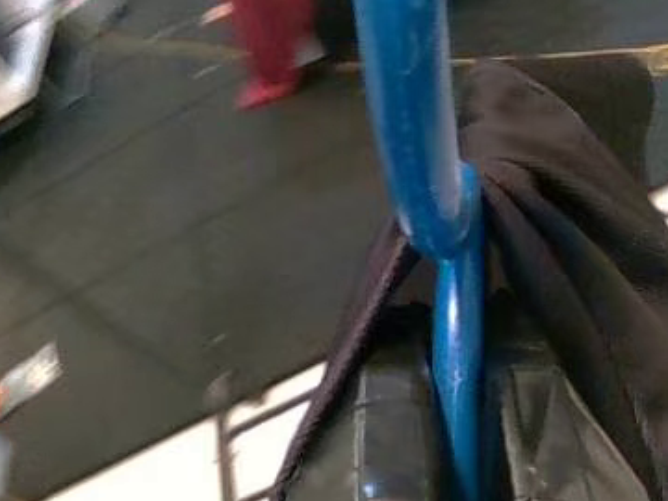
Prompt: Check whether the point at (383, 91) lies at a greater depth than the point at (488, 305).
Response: no

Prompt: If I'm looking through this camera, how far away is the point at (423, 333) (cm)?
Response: 8.2

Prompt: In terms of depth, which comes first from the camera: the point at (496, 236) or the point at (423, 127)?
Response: point at (423, 127)

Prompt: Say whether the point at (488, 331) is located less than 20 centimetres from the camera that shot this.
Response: yes

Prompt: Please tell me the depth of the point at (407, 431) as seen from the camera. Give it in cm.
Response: 7.0

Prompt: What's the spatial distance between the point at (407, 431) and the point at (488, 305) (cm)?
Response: 2.2

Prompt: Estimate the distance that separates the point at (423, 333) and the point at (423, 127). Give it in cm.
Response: 2.7

